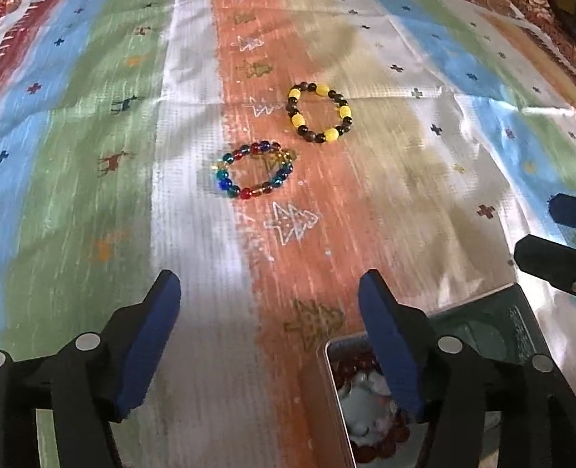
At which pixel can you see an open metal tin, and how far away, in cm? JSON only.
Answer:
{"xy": [346, 453], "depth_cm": 12.8}

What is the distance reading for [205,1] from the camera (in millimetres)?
428

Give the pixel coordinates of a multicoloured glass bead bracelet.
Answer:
(255,170)

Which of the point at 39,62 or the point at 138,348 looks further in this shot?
the point at 39,62

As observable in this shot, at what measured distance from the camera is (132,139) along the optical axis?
27.7cm

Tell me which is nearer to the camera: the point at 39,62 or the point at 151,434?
the point at 151,434

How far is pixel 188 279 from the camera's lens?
223 millimetres

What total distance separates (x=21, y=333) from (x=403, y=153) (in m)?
0.363

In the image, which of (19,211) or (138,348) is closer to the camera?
(138,348)

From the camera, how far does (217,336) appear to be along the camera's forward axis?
0.686 feet

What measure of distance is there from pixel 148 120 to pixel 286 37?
0.231 meters

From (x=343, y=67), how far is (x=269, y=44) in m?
0.100

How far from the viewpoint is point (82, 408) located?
0.055m

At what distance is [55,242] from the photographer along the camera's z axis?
0.217 m

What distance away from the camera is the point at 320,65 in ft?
1.222

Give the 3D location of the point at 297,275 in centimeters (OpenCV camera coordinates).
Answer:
(0.7, 2.9, 24.3)

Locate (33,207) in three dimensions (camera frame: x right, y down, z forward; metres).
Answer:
(-0.210, -0.016, 0.227)

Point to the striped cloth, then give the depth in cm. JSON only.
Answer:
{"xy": [39, 158], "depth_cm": 25.0}

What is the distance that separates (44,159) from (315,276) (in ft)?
0.854

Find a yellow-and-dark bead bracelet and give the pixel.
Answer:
[319,113]

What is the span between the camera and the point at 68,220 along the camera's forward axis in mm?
228
